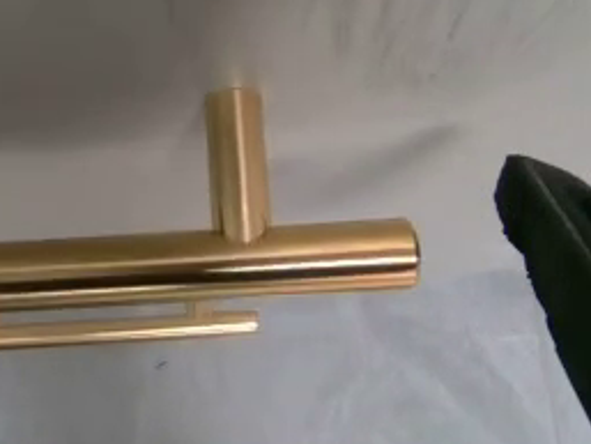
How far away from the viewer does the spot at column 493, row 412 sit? 53.8 centimeters
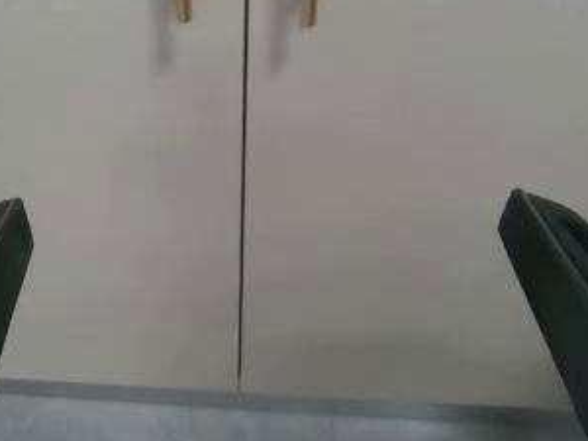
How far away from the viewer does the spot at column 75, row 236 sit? 54.0 centimeters
